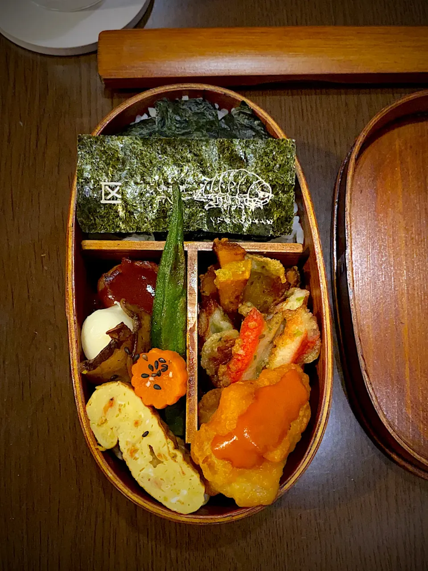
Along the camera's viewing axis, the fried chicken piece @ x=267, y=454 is 241 mm out.
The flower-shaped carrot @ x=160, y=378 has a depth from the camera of 258 mm.
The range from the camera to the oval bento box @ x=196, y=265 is 286 mm.
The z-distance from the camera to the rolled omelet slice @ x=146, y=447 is 253 mm.
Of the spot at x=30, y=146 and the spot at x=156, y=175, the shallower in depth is the spot at x=156, y=175.
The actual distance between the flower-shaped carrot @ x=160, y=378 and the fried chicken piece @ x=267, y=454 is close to 54 mm.
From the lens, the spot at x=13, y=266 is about 331 mm away.
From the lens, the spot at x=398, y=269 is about 322 mm away.
